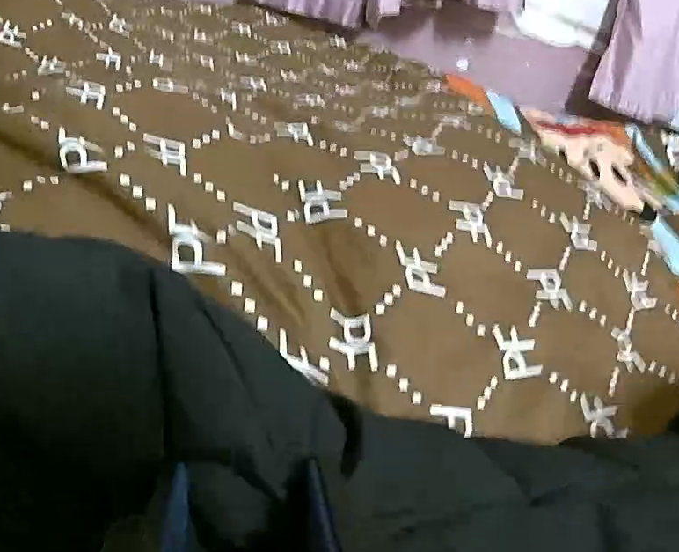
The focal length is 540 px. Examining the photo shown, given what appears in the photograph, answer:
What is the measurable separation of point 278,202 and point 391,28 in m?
0.77

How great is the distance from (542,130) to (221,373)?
92.5cm

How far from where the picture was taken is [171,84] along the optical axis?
0.36 m

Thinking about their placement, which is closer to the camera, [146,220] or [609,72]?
[146,220]

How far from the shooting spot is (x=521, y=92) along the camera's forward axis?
42.98 inches

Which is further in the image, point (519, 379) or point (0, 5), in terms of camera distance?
point (0, 5)

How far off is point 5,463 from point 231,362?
0.05 m

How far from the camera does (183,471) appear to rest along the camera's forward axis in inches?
3.93

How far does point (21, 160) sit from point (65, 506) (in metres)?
0.21

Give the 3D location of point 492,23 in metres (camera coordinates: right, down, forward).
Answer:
(0.324, -0.506, 0.976)

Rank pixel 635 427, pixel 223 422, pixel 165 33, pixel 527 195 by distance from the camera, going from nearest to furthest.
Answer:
pixel 223 422 → pixel 635 427 → pixel 527 195 → pixel 165 33

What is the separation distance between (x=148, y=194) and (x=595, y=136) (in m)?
0.95

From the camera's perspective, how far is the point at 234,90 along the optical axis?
1.612ft

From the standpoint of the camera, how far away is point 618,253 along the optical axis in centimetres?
40.4

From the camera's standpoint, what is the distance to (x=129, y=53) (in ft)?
1.62

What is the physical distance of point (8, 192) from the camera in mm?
216

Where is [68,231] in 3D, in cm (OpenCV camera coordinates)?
(-11.5, -2.1, 21.1)

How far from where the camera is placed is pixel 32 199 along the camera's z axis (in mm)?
217

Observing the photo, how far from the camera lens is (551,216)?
403 mm

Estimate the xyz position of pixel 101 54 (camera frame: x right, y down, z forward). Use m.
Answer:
(-0.220, -0.224, 0.459)

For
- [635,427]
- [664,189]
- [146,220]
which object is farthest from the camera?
[664,189]

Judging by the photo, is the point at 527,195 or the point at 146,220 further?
the point at 527,195

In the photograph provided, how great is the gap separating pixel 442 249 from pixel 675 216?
2.551 ft
